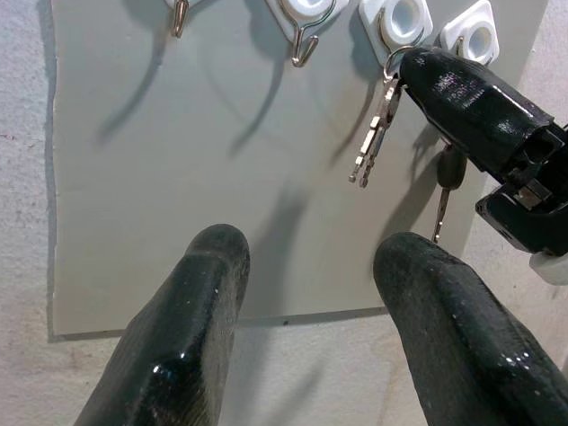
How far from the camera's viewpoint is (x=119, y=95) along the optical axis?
169mm

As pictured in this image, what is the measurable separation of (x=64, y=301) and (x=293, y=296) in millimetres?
135

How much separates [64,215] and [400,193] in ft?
0.670

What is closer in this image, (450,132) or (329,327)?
(450,132)

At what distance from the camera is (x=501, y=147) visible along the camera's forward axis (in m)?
0.148

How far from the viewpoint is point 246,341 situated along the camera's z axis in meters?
0.247

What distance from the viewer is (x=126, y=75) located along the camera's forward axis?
6.61 inches

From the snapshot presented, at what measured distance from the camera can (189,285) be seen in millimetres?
68

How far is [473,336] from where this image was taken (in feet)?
0.196

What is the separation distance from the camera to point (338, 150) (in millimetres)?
225

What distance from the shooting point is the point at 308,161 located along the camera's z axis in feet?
0.718

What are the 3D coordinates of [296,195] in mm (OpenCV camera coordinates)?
(8, -11, 223)

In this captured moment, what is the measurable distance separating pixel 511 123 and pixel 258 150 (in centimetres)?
12.1

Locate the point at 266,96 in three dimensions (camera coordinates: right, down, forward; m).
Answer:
(-0.009, -0.063, 0.196)

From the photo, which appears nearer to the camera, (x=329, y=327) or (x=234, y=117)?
(x=234, y=117)

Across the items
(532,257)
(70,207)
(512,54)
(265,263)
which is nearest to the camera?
(532,257)

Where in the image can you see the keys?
(375, 143)

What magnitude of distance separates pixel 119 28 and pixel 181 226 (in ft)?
0.324
